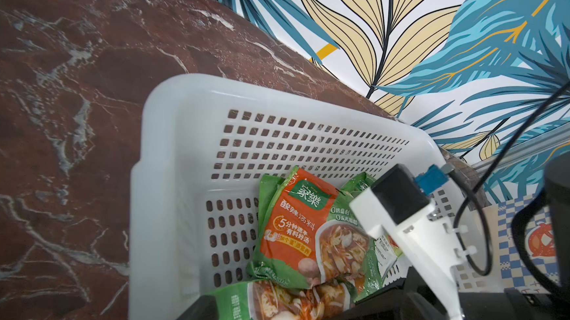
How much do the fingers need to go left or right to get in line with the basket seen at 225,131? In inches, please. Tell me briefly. Close to 2.6 inches left.
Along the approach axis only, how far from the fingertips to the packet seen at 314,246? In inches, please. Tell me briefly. Roughly 4.0 inches ahead of the tips.
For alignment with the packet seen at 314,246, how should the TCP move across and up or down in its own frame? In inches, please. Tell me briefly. Shift 0.2 inches right and 2.5 inches down.
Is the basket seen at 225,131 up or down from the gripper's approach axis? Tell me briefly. It's up.
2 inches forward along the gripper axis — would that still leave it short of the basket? Yes.
